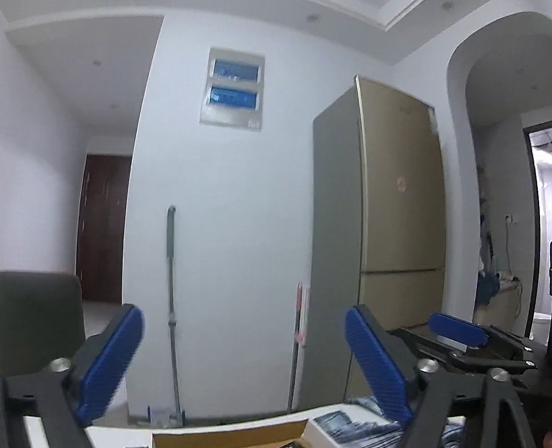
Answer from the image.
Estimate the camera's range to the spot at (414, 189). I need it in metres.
The depth is 1.129 metres.

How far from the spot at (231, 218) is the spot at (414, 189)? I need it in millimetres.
Somewhere around 876 millimetres.

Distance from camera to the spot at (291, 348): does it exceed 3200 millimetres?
No

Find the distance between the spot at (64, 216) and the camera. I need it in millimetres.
2826 millimetres, roughly.

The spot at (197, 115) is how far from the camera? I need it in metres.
About 1.351 metres.

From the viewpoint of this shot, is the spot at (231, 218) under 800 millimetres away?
No

